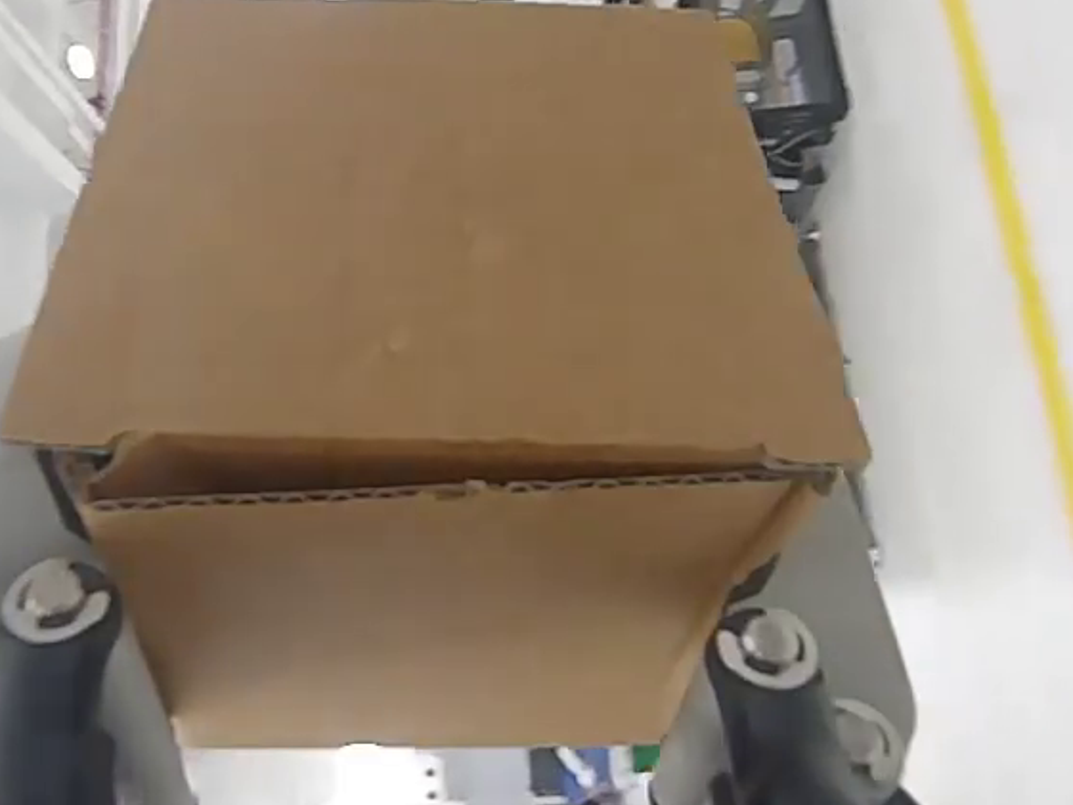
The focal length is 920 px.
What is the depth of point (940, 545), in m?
2.459
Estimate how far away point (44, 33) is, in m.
7.733
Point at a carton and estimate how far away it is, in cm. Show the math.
Position in the image: (446, 287)
Endpoints: (18, 370), (844, 370)
Size in pixels = 844 - 18 = 826 px
True size ≈ 8.3 cm
Distance = focal length · true size / size in pixels = 920 · 8.3 / 826 = 9.2 cm
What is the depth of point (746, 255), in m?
0.102
